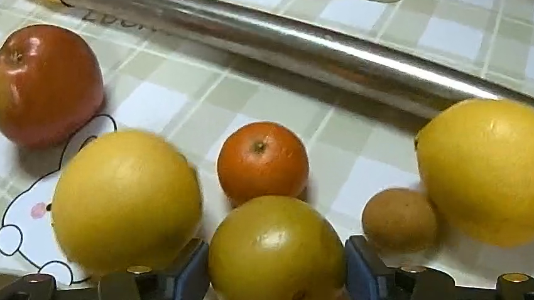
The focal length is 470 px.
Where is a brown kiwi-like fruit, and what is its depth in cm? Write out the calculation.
Position in the image: (399, 220)
Edge pixels: (396, 187), (403, 252)
Span in pixels = sqrt((403 - 396)^2 + (252 - 187)^2) = 65 px
Real span: about 2.4 cm
Depth = focal length * real span / span in pixels = 470 * 2.4 / 65 = 17.4 cm
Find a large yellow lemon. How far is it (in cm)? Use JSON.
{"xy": [495, 171], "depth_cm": 14.5}
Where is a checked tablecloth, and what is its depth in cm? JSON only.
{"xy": [486, 26], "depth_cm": 26.8}
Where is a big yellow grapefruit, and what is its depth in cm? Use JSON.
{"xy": [125, 199], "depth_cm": 15.2}
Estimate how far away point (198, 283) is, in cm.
12.5
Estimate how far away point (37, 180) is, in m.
0.220
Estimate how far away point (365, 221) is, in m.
0.174
